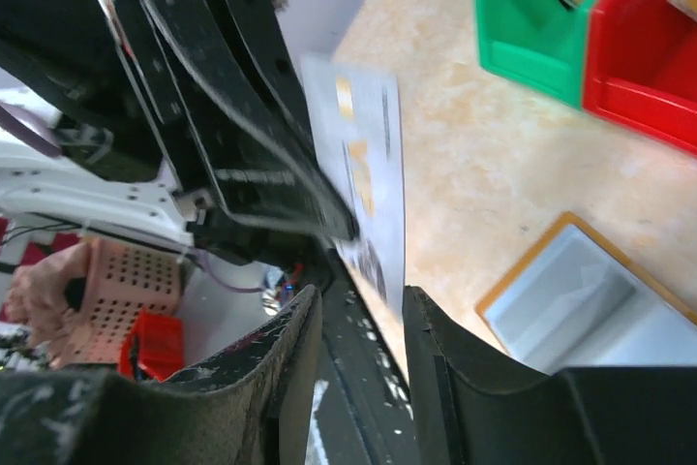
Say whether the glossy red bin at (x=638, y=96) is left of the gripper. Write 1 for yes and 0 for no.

0

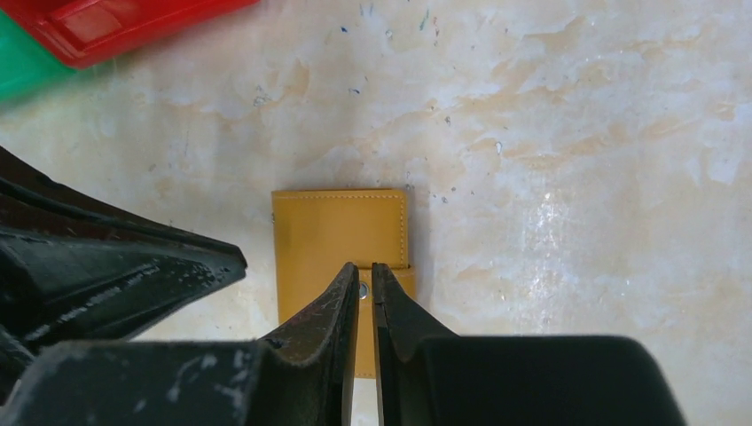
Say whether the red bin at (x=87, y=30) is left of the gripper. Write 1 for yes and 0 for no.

1

